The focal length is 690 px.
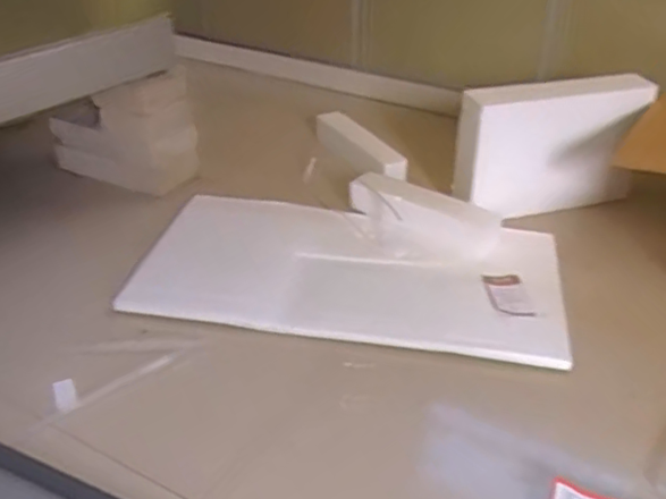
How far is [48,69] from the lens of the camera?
2.913 feet

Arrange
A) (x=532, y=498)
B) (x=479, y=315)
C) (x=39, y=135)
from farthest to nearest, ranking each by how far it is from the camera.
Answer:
(x=39, y=135) → (x=479, y=315) → (x=532, y=498)

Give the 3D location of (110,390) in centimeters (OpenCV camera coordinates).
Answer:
(-24.4, 15.5, 76.3)

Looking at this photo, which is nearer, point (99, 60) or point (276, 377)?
point (276, 377)

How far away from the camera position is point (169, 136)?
1.150 m

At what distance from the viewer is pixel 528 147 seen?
1019 millimetres

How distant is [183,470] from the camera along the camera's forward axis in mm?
679

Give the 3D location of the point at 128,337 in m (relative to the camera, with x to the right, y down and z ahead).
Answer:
(-0.248, 0.107, 0.844)

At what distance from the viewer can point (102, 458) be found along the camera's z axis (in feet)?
2.261

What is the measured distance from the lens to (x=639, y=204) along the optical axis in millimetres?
1104

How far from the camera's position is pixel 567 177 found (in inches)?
42.17

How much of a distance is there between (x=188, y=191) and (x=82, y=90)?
251 millimetres

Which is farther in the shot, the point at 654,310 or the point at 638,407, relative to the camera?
the point at 654,310

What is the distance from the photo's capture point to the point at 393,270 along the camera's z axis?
0.967 meters

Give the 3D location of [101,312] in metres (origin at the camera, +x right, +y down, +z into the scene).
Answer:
(-0.297, 0.081, 0.893)

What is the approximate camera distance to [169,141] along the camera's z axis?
3.789ft

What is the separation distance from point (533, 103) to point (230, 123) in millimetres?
511

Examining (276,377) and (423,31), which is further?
(423,31)

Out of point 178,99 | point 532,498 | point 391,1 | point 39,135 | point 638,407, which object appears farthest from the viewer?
point 391,1

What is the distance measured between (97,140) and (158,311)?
0.434m

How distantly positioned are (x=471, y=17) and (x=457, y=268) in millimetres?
1251

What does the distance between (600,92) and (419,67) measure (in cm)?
105.1

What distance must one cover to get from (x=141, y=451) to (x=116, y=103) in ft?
1.924
